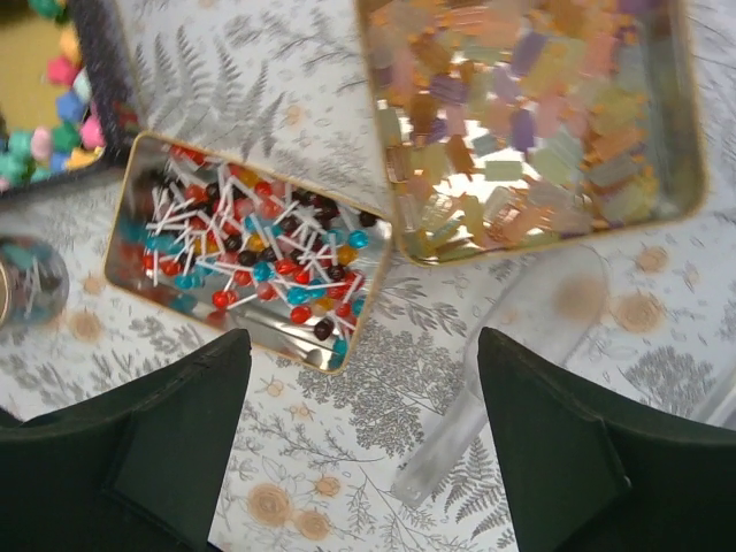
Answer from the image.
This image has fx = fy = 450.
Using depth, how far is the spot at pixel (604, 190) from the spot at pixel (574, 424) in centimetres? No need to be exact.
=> 27 cm
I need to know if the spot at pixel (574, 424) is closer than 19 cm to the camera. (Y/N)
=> Y
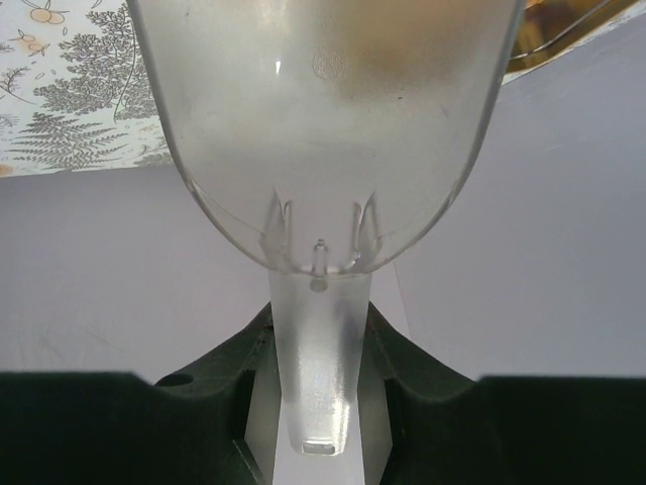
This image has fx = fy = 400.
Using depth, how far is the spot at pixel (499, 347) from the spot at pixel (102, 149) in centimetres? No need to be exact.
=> 65 cm
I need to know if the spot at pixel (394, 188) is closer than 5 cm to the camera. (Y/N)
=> N
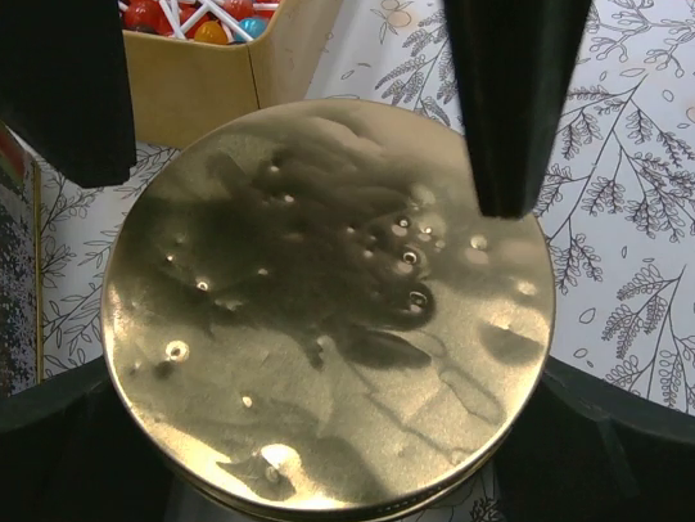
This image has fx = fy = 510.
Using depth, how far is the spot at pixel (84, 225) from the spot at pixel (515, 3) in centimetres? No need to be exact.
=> 17 cm
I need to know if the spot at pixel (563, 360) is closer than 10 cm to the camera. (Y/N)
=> N
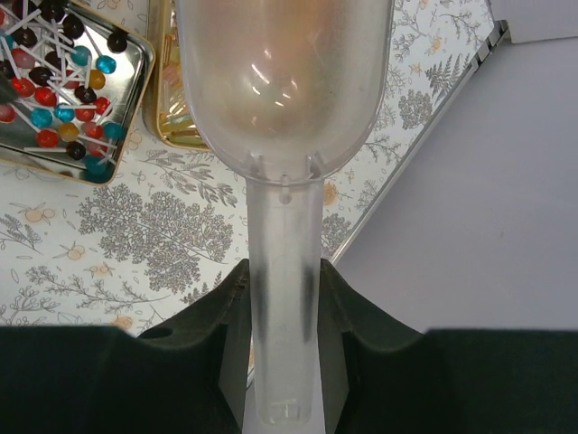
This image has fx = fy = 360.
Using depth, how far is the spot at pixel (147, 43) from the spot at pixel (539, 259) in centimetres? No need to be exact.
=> 43 cm
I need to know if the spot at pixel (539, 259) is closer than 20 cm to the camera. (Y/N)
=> N
